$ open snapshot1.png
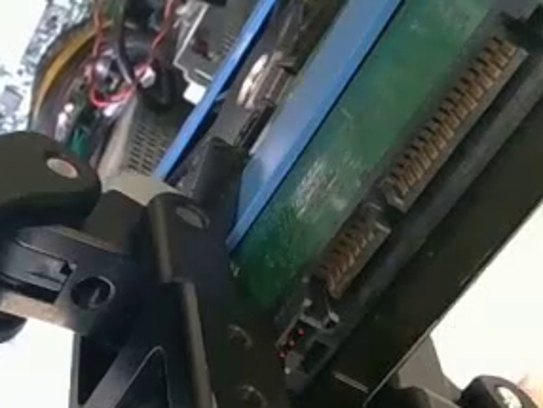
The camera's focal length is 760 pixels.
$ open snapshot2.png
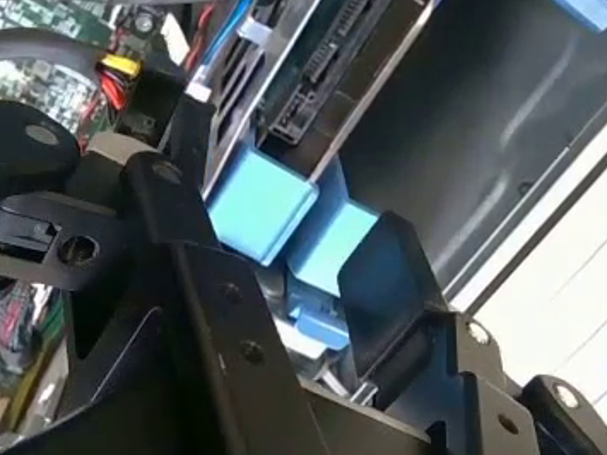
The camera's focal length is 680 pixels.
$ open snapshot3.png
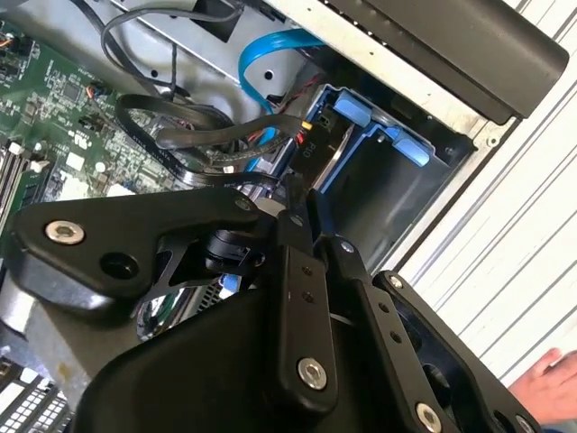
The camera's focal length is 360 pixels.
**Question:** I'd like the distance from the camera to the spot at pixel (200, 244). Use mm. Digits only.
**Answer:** 107

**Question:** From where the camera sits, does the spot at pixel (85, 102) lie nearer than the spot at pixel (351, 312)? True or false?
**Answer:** False.

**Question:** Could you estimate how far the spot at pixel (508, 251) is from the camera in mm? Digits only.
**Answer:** 342

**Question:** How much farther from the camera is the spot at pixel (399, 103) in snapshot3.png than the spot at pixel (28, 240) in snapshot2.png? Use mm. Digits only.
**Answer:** 51

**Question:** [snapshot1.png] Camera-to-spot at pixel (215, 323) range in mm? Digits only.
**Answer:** 91

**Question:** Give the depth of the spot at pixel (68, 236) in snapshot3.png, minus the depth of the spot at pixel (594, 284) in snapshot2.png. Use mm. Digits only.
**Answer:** -316

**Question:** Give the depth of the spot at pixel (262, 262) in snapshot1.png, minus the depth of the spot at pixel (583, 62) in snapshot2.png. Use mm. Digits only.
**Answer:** -56

